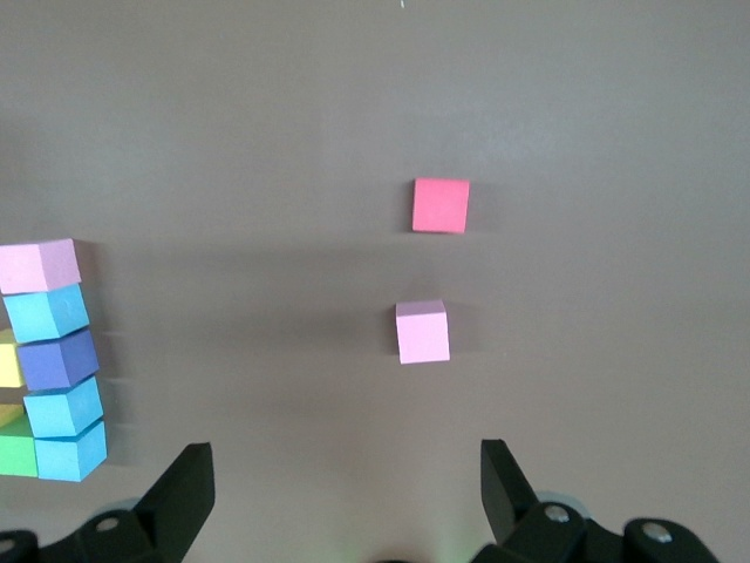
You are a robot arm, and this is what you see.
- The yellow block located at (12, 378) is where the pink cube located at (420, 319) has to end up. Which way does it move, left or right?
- left
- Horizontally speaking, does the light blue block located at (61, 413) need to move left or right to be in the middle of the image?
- right
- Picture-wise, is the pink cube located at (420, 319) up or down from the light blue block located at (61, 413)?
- up
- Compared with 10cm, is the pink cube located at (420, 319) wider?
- no
